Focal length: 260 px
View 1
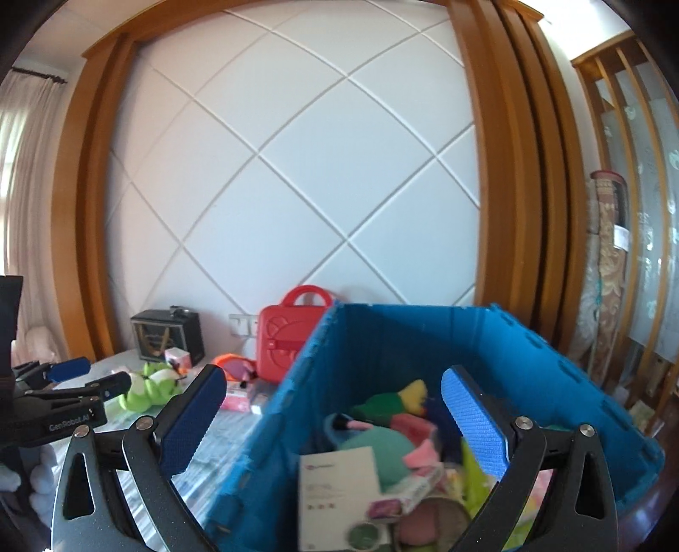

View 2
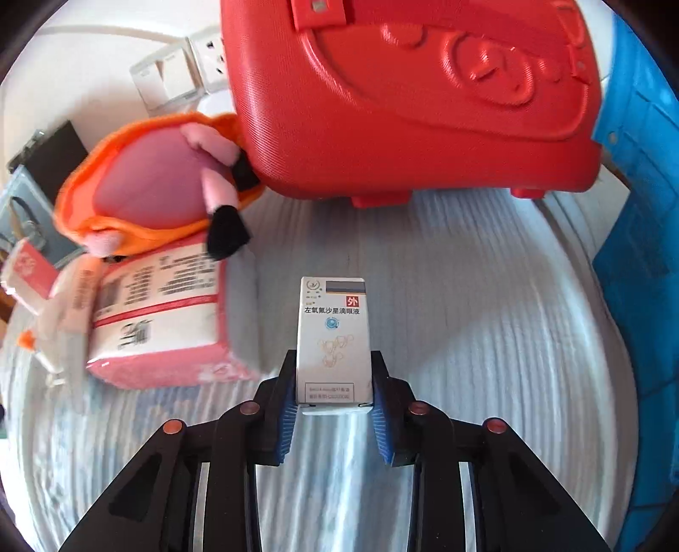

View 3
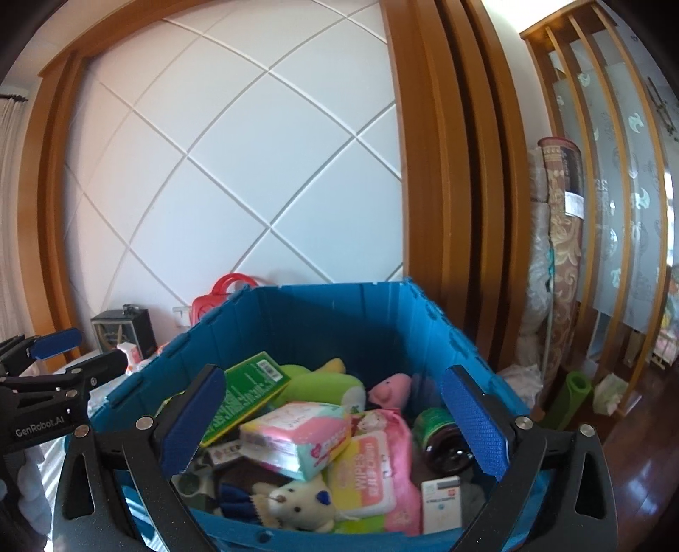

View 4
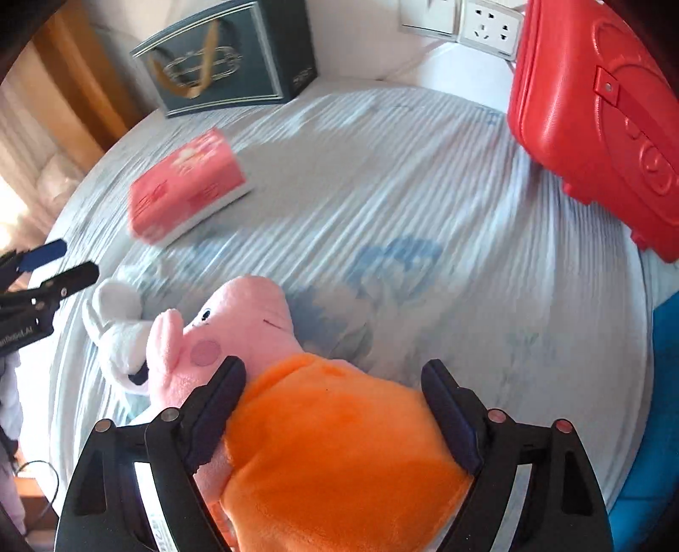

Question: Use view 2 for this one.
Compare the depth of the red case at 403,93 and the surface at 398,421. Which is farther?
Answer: The red case at 403,93

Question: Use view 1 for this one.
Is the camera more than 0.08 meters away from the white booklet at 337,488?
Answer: Yes

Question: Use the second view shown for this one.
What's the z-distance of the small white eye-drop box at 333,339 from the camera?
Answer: 0.109 meters

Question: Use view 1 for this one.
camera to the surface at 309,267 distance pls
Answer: 0.845 meters

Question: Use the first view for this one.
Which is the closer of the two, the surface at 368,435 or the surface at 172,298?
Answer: The surface at 368,435

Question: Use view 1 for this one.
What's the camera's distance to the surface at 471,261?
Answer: 0.823 meters

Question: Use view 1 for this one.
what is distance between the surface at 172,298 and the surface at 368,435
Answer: 0.916 meters

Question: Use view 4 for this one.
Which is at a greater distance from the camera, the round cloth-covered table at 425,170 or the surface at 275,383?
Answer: The round cloth-covered table at 425,170

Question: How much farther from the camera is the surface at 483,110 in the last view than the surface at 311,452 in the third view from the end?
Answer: 0.131 meters

